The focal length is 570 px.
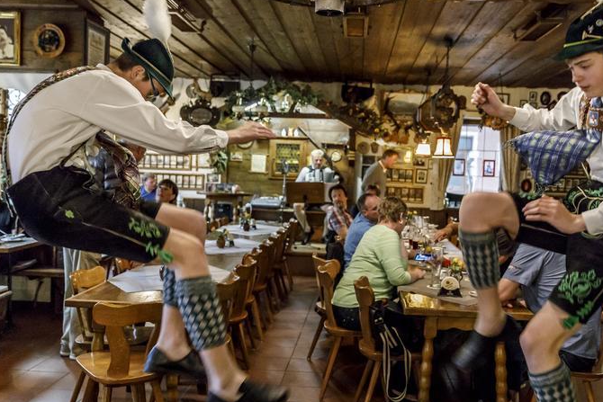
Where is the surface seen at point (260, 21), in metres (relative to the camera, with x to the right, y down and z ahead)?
(-0.47, -2.08, 6.67)

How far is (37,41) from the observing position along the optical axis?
623cm

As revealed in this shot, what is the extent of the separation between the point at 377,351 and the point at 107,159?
110 inches

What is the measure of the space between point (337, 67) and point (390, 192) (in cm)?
302

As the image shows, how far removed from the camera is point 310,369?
17.6 feet

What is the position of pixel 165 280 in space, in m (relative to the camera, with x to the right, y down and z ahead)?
(-0.48, 0.28, 2.03)

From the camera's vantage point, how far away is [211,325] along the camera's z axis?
5.83 feet

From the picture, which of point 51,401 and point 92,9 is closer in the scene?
point 51,401

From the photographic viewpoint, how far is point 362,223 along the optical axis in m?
5.51

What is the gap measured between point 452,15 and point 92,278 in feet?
14.1

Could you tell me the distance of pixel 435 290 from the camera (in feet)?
13.7

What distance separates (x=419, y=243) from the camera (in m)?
6.53

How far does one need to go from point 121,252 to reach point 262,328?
4.78 metres

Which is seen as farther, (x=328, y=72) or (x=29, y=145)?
(x=328, y=72)

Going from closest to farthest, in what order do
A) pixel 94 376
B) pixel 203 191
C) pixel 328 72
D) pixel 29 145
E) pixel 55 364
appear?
pixel 29 145 < pixel 94 376 < pixel 55 364 < pixel 328 72 < pixel 203 191

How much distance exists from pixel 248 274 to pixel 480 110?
3.13m

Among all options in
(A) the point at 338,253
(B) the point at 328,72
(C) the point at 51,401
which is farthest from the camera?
(B) the point at 328,72

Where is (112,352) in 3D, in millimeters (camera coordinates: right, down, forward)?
(-1110, 888, 3421)

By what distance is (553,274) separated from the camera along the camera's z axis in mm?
3613

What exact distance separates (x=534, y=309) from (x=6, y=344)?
517cm

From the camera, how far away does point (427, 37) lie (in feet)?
23.0

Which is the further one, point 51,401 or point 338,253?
point 338,253

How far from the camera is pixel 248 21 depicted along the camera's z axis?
21.8 feet
